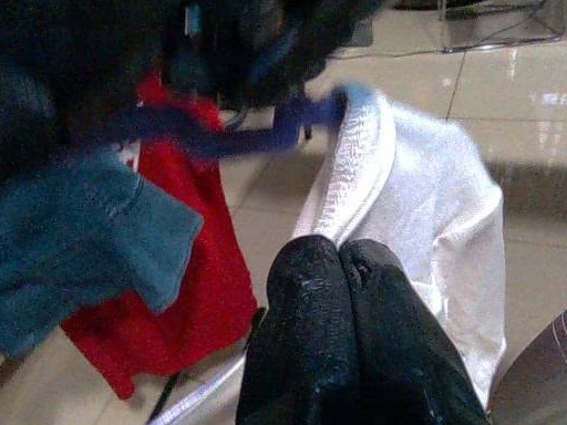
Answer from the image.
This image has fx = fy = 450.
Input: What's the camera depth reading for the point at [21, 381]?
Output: Approx. 1.044 m
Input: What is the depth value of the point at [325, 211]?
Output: Approx. 0.101 m
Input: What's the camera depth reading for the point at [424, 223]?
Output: Approx. 0.136 m
